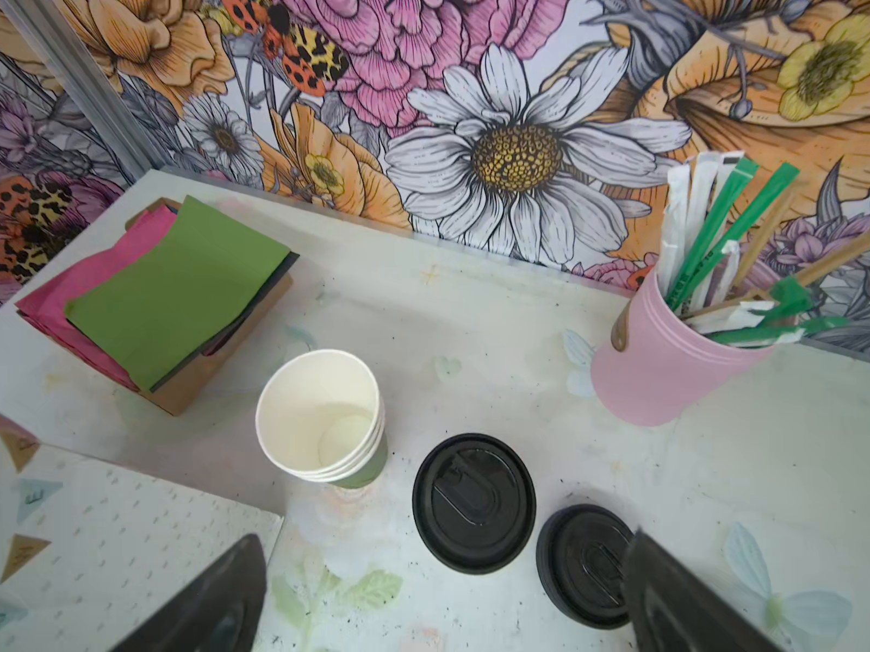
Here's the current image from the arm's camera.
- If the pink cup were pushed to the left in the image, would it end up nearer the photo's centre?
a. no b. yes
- b
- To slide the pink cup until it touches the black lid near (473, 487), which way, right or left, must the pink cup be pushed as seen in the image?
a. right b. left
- b
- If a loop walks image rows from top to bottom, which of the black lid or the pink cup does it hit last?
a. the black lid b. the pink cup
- a
